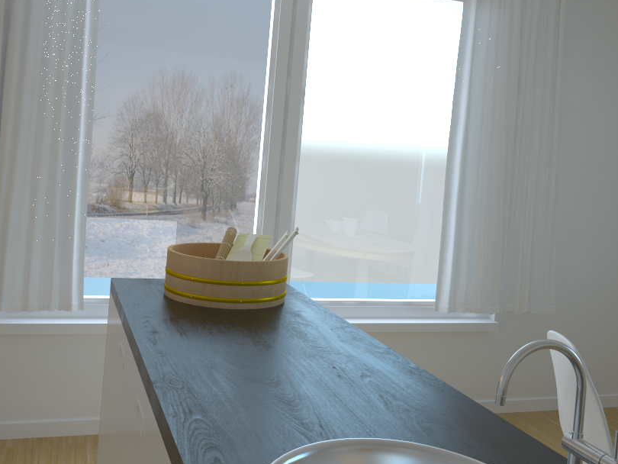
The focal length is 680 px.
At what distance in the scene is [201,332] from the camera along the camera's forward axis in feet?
5.47

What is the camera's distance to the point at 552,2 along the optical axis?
12.7ft

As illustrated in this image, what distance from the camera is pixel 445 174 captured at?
3.79 meters

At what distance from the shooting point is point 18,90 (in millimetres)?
2904

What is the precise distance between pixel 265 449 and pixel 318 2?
115 inches

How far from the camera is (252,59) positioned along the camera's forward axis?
344 cm

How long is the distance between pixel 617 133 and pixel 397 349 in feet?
6.36

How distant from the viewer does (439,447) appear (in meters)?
1.12

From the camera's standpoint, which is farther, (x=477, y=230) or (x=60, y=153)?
(x=477, y=230)

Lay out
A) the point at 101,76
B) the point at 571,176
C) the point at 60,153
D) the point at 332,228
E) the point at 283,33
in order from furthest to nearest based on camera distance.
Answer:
the point at 571,176 > the point at 332,228 > the point at 283,33 > the point at 101,76 > the point at 60,153

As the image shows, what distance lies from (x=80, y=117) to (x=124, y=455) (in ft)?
6.09

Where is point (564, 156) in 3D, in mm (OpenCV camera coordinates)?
(1539, -455, 4091)

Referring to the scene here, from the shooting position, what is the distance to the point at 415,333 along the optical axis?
387 cm

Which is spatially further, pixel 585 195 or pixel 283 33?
pixel 585 195

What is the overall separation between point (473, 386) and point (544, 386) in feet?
1.65

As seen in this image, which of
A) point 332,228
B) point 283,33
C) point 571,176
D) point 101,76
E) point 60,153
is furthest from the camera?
point 571,176

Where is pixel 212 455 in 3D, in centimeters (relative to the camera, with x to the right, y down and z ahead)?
(-14, 32, 101)

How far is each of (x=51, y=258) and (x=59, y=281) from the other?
13 centimetres

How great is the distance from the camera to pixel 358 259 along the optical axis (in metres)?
3.80

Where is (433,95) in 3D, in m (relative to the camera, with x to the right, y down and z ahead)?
(0.71, -0.78, 3.83)

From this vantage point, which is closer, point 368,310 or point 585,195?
point 368,310

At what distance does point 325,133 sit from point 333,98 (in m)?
0.20

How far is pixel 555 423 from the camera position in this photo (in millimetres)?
4042
